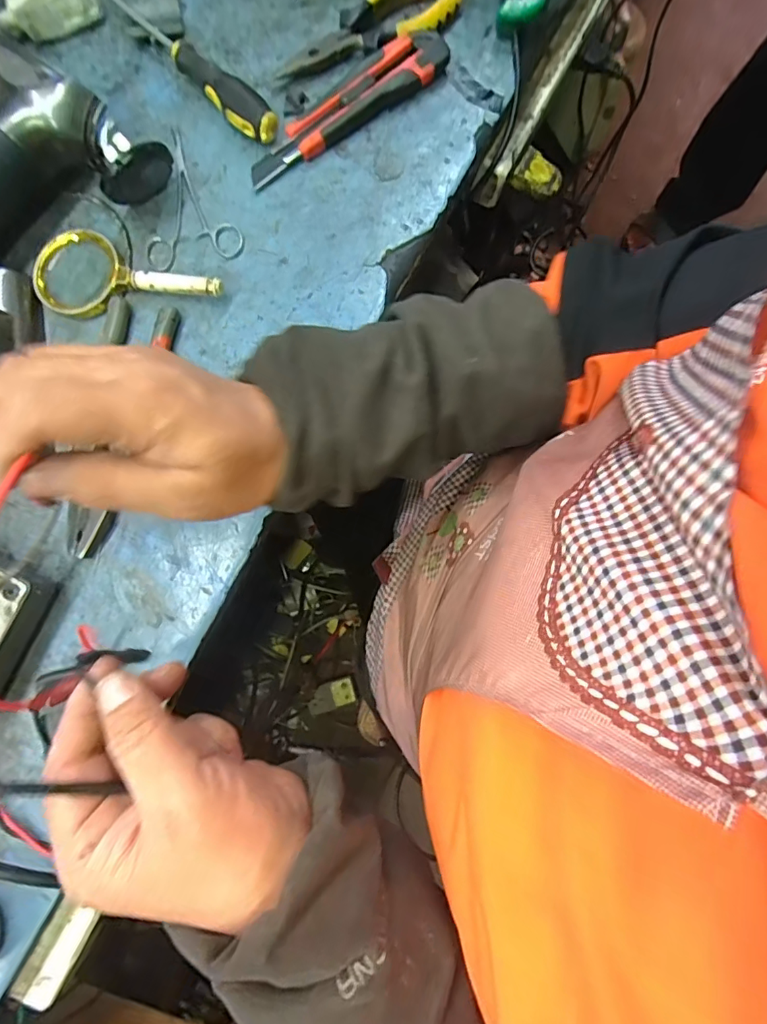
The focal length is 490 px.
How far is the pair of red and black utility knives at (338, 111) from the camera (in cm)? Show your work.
Edge pixels: (251, 169), (444, 40)
Actual size ≈ 18.6 cm
Size in the image = √((444 - 251)² + (169 - 40)²) = 232 px
Distance = focal length · actual size / size in the image = 490 · 18.6 / 232 = 39.3 cm
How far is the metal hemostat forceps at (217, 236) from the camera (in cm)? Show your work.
Edge pixels: (171, 129), (171, 270)
Actual size ≈ 11.2 cm
Size in the image = 270 - 129 = 141 px
Distance = focal length · actual size / size in the image = 490 · 11.2 / 141 = 38.9 cm
